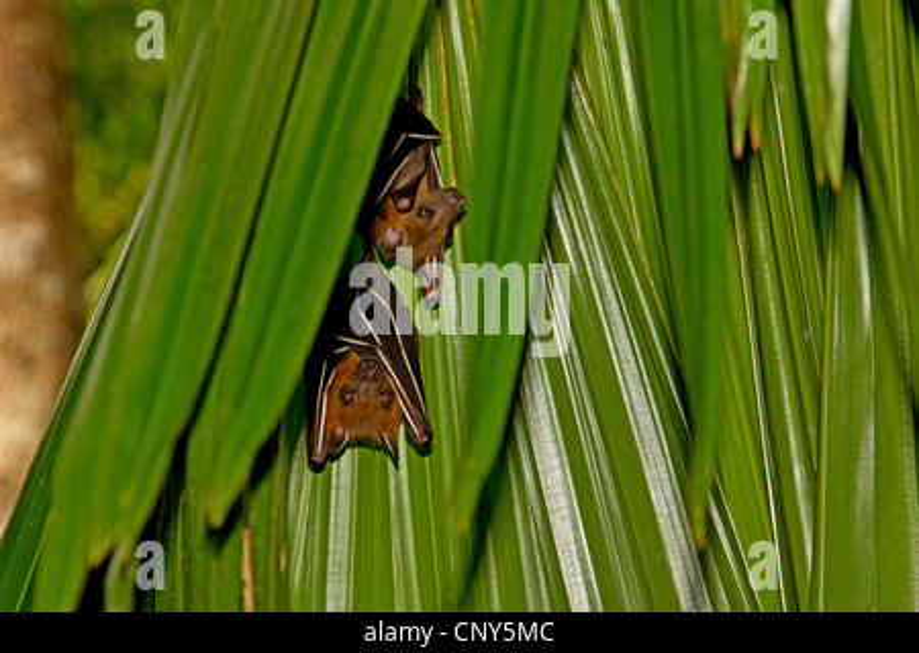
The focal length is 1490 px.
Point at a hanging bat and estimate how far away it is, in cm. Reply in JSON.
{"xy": [370, 378], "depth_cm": 68.7}
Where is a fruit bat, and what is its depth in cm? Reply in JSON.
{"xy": [411, 196], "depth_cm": 69.9}
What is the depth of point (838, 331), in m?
0.682
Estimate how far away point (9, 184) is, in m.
0.836
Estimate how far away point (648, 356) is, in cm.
67.9
